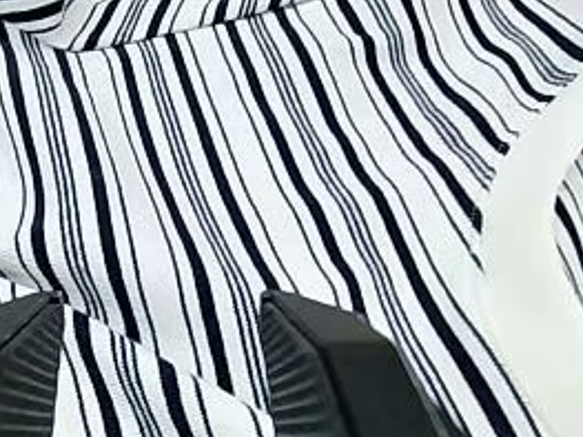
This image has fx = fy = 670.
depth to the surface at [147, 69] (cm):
21.9
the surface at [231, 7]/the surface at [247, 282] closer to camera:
surface at [247, 282]
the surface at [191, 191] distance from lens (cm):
19.1
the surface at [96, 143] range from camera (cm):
20.0
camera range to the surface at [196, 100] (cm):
21.2
